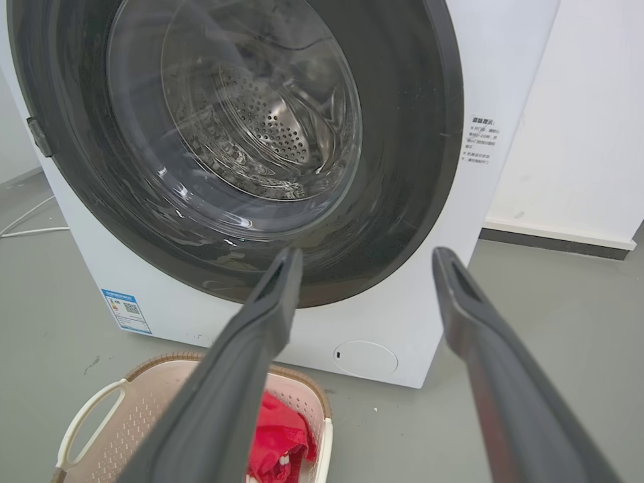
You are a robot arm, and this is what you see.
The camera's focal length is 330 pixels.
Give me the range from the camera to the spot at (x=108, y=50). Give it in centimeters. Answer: 39.3 centimeters.
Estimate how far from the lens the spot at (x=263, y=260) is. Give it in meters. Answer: 0.475 meters.
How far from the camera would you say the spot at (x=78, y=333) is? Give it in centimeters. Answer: 79.0 centimeters.
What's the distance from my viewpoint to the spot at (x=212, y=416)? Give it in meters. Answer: 0.069 meters.
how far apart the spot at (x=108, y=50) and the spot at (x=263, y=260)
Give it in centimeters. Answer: 30.3 centimeters.
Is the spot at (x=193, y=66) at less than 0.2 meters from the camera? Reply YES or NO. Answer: NO.
